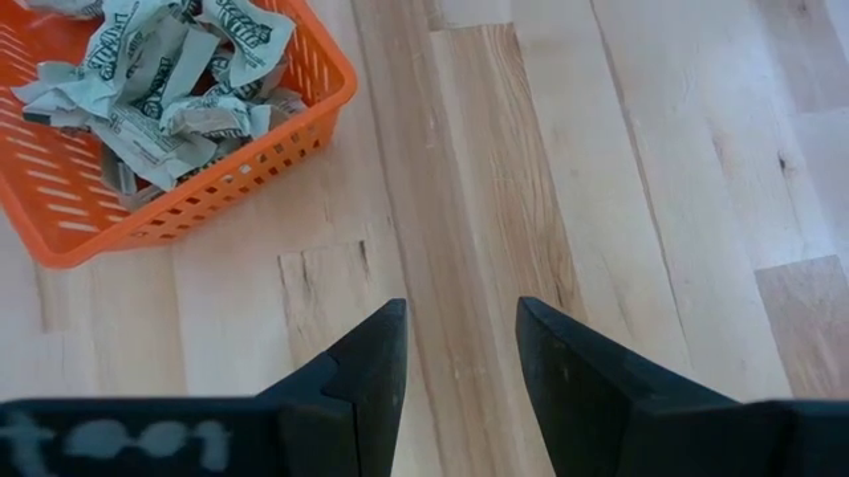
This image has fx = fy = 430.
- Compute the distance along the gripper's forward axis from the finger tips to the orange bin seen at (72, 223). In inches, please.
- about 1.6 inches
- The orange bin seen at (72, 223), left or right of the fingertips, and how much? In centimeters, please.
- 13.0 centimeters left
